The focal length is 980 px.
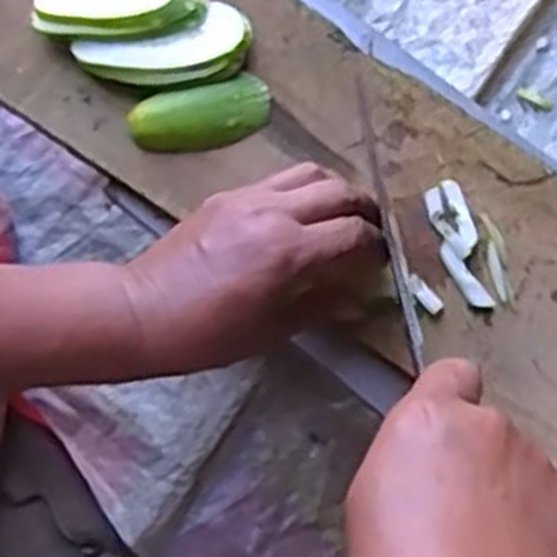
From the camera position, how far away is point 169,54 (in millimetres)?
550

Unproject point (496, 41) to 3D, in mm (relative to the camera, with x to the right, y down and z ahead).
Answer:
(176, -191, 776)

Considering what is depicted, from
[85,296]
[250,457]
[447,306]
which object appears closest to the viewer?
[85,296]

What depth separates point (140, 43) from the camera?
0.550 metres

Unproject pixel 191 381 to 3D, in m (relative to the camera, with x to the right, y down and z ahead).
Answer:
(-0.063, 0.074, 0.726)

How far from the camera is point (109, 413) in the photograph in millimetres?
723

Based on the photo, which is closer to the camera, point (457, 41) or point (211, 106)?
point (211, 106)

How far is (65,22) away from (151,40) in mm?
50

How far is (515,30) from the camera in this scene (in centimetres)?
77.6

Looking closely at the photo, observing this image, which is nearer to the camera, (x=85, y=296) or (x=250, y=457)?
(x=85, y=296)

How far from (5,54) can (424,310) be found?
0.281m

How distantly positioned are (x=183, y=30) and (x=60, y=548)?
39.0 cm

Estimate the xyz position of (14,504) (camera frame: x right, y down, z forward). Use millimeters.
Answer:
(-190, 162, 734)

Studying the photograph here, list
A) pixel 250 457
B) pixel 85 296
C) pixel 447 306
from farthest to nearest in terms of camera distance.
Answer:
pixel 250 457 > pixel 447 306 > pixel 85 296

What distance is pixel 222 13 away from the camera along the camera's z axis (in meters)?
0.557

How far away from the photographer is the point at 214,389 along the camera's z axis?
722 millimetres

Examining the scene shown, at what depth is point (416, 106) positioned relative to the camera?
55.7cm

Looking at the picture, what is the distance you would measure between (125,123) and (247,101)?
0.232 feet

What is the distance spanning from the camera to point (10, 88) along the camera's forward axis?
0.572 metres

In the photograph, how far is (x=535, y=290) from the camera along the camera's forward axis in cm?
53.1

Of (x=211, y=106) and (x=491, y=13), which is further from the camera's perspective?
(x=491, y=13)

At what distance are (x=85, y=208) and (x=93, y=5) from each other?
0.771ft
